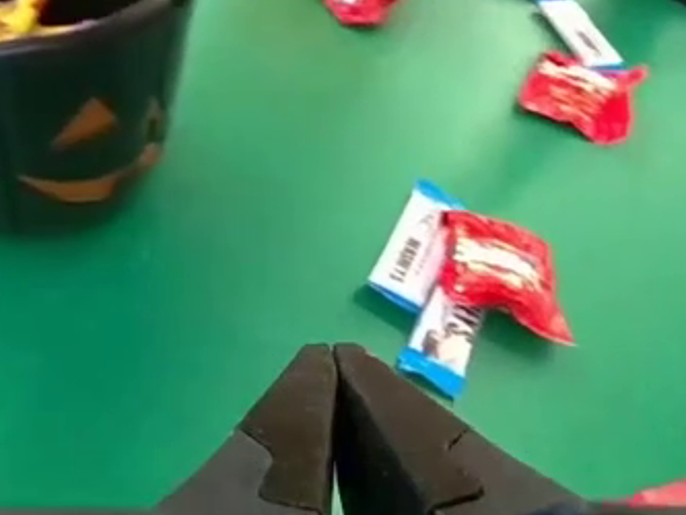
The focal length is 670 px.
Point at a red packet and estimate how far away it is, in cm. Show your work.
Position in the image: (575, 93)
Opposite edges: (527, 81), (630, 108)
Span in the image = sqrt((630 - 527)^2 + (108 - 81)^2) = 106 px
Physical span ≈ 7.0 cm
Distance from the camera = focal length * physical span / span in the image = 670 * 7.0 / 106 = 44.2 cm
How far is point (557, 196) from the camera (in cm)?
40.7
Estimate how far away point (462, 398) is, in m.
0.32
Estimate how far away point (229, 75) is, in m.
0.42
